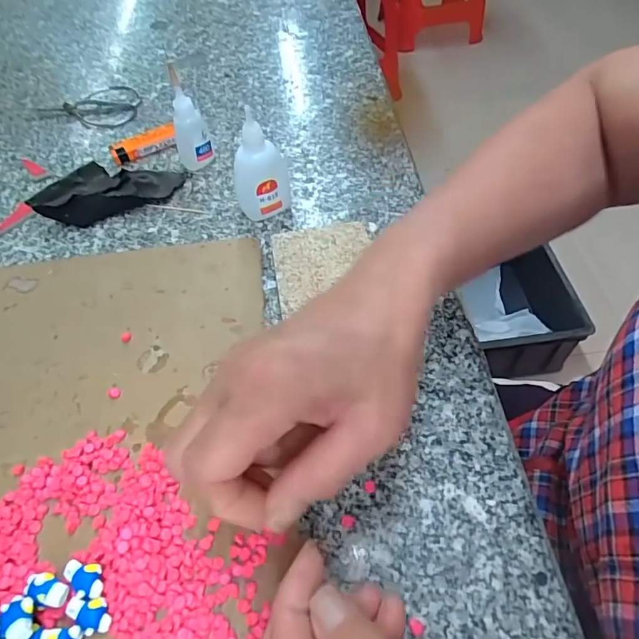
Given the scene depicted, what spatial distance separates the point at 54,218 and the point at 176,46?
333 mm

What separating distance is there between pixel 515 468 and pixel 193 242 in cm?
28.9

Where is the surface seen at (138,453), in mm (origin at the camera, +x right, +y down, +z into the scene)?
(-109, 81, 279)

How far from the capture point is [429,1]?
2343 mm

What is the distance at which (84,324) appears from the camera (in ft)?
1.107

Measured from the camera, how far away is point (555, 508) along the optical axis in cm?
28.9

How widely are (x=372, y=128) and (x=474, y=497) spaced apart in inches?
14.15

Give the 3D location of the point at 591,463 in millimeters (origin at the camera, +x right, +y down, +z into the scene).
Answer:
(128, 68, 218)

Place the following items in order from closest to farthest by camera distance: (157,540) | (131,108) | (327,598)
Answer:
(327,598), (157,540), (131,108)

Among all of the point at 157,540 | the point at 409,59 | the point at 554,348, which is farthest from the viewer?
the point at 409,59

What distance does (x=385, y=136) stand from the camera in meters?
0.458

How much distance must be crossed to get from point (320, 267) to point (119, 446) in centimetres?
17.6

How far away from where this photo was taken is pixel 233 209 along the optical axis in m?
0.407

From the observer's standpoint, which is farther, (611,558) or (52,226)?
(52,226)

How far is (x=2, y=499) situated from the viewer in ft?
0.864

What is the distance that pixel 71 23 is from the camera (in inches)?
25.63

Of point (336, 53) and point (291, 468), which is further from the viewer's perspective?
point (336, 53)

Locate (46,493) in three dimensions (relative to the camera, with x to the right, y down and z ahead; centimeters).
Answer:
(-15.6, 9.9, 26.4)

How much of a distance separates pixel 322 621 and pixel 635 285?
1.134 metres

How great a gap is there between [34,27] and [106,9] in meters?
0.103

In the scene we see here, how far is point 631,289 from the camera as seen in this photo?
104.5 cm

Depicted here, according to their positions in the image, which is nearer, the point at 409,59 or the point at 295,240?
the point at 295,240

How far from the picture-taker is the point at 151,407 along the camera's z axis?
0.971 ft
